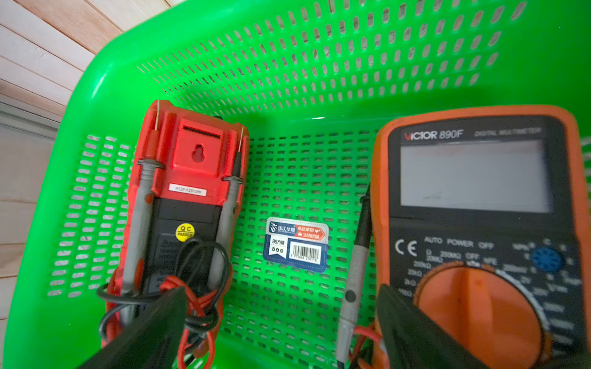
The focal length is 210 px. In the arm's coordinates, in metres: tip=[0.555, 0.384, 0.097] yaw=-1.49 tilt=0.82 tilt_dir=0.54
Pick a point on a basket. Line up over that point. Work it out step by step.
Basket: pixel (310, 71)
Spot straight below the gripper: (324, 275)
Offset right in the picture ≈ 0.008 m (as if seen from straight overhead; perspective puts the point's pixel left of the landing spot)
Offset up in the picture ≈ 0.134 m
Picture right, in the arm's axes = (cos(yaw), sin(yaw)) = (cos(-1.49), sin(-1.49)) = (0.081, -0.997)
Picture up, in the arm's axes = (-sin(yaw), cos(yaw)) = (0.997, 0.081)
Move = offset right · picture right + offset up · picture up = 0.008 · (0.081, -0.997) + 0.134 · (0.997, 0.081) = (0.134, 0.003) m
Target = tip + move = (0.555, 0.384) + (0.134, 0.003) = (0.689, 0.387) m
Length of the move = √(0.134² + 0.003²) = 0.134 m
Already lined up (within 0.02 m)? 0.134 ≥ 0.02, so no
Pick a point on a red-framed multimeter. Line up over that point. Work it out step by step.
Red-framed multimeter: pixel (481, 208)
Spot straight below the gripper: (324, 275)
Offset right in the picture ≈ 0.085 m
Offset up in the picture ≈ 0.038 m
Picture right, in the arm's axes = (cos(yaw), sin(yaw)) = (cos(-1.49), sin(-1.49)) = (0.081, -0.997)
Picture up, in the arm's axes = (-sin(yaw), cos(yaw)) = (0.997, 0.081)
Move = offset right · picture right + offset up · picture up = 0.085 · (0.081, -0.997) + 0.038 · (0.997, 0.081) = (0.045, -0.082) m
Target = tip + move = (0.555, 0.384) + (0.045, -0.082) = (0.600, 0.302) m
Length of the move = √(0.045² + (-0.082)²) = 0.094 m
Already lined up (within 0.02 m)? 0.094 ≥ 0.02, so no
